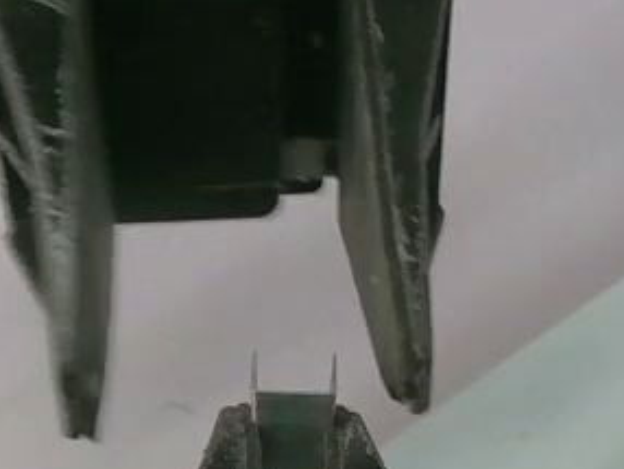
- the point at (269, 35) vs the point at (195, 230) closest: The point at (269, 35)
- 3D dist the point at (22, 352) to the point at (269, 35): 574 mm
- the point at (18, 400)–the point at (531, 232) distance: 488 mm
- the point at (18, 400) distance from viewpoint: 706 mm
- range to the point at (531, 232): 813 mm
